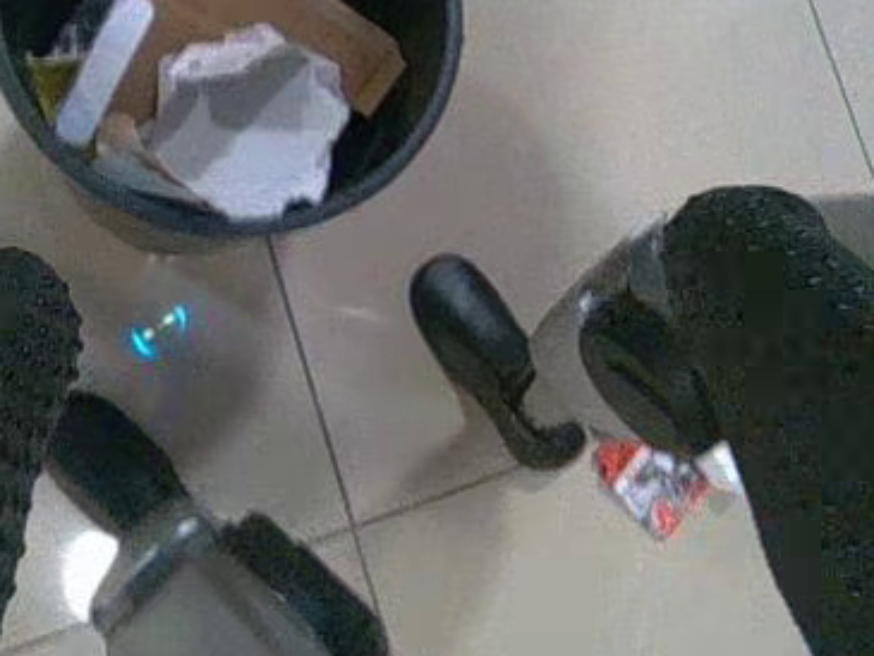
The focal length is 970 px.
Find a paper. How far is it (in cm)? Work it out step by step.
Pixel: (245, 130)
Opposite edges: (159, 94), (331, 146)
Apparent span = sqrt((331 - 159)**2 + (146 - 94)**2) = 180 px
Actual span ~ 10.6 cm
Distance = focal length * actual span / apparent span = 970 * 10.6 / 180 = 57.1 cm
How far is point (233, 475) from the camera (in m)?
0.69
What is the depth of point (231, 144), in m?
0.58
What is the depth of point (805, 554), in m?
0.08
